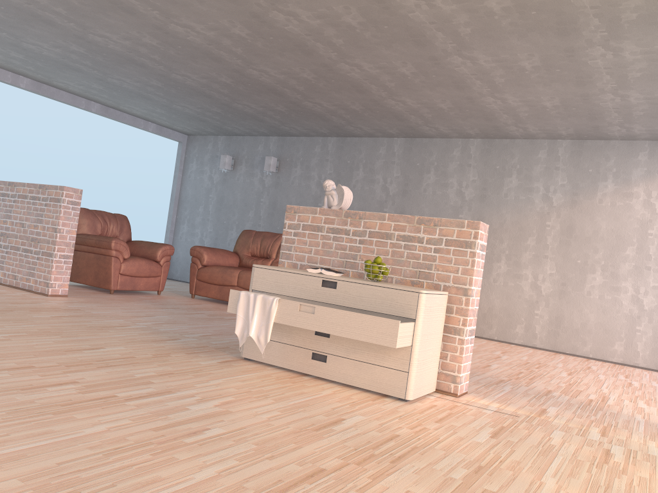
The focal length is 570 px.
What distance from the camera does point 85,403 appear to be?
2300 millimetres

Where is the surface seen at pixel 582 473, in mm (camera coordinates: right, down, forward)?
(1011, 906, 2272)

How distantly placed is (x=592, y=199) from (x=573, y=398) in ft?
10.9

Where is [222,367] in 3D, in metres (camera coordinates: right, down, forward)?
(-0.62, 0.71, 3.32)

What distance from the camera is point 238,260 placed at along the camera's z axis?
7.51 m

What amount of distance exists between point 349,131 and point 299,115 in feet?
2.82

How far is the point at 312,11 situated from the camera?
4127 millimetres

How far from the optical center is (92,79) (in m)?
6.88

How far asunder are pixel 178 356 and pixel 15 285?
10.2ft

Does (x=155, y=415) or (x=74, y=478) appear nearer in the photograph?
(x=74, y=478)

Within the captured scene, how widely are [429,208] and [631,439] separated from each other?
187 inches

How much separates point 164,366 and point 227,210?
242 inches

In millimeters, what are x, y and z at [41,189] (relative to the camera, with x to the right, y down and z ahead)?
(-2814, -556, 5576)

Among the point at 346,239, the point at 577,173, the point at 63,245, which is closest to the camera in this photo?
the point at 346,239

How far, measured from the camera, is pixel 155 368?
3060mm

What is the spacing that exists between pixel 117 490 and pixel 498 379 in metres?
3.21

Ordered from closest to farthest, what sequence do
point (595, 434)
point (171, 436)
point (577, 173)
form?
point (171, 436), point (595, 434), point (577, 173)

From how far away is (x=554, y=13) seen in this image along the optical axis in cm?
365

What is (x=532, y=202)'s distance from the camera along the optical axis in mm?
6791

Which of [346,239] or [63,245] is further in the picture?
[63,245]

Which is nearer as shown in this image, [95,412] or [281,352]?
[95,412]

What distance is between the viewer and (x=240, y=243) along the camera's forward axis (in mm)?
7624

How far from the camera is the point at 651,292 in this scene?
610 centimetres
